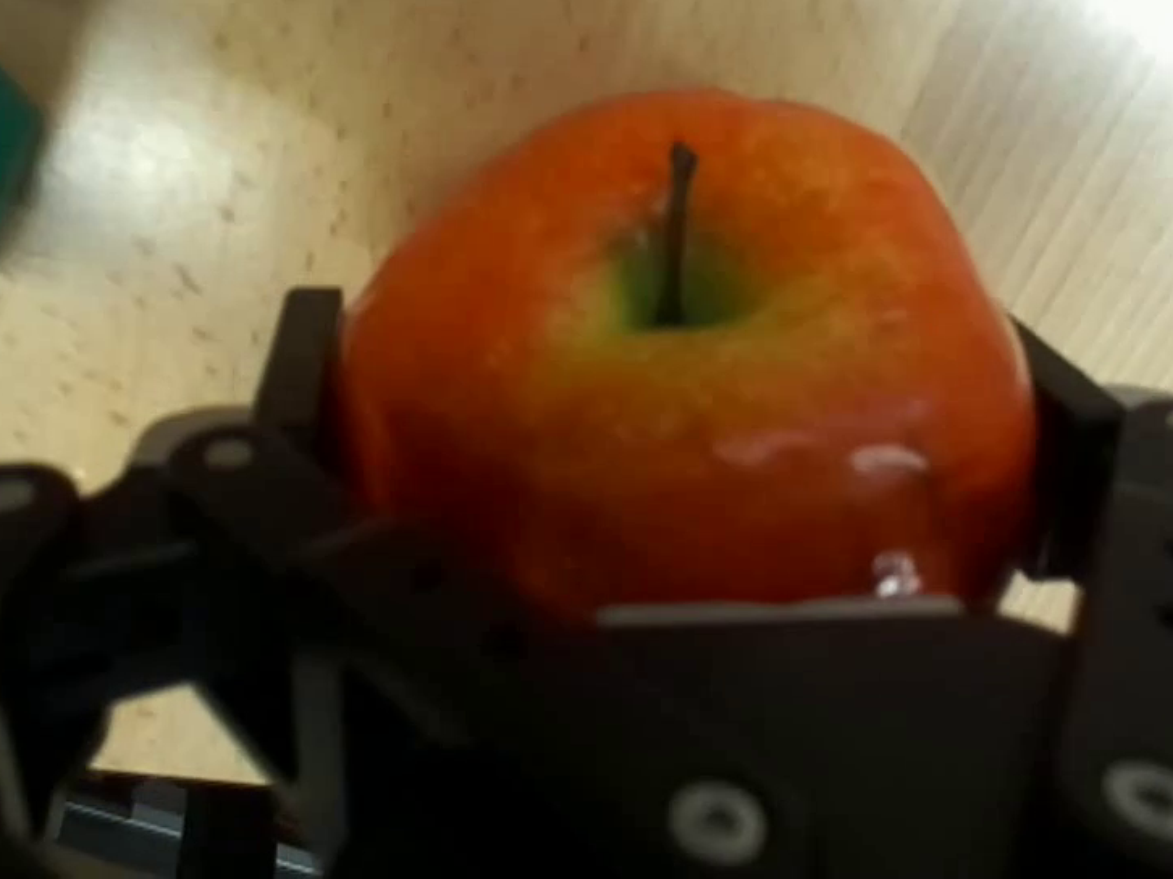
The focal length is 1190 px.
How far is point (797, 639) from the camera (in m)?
0.089
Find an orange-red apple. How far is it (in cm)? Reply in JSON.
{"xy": [692, 412], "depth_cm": 11.3}
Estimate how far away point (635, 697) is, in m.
0.076
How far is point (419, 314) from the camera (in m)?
0.128
